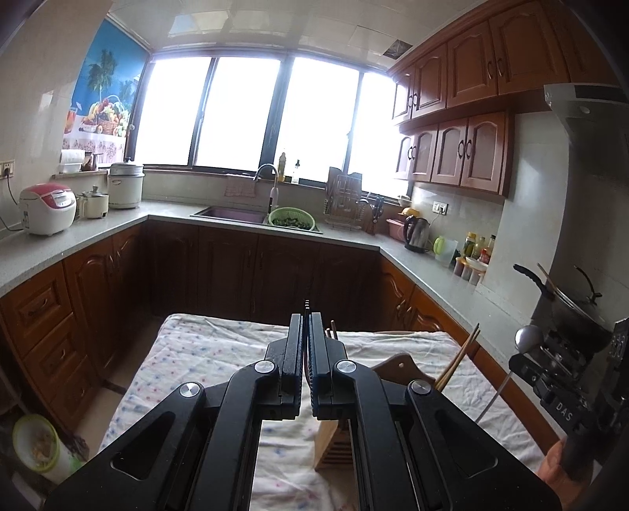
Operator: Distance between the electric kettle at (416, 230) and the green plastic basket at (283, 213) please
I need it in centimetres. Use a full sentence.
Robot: Measured point to point, the electric kettle at (416, 230) and the green plastic basket at (283, 213) are 89.4 cm apart.
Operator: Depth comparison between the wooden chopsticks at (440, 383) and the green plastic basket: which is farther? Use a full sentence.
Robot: As for the wooden chopsticks at (440, 383) and the green plastic basket, the farther away is the green plastic basket.
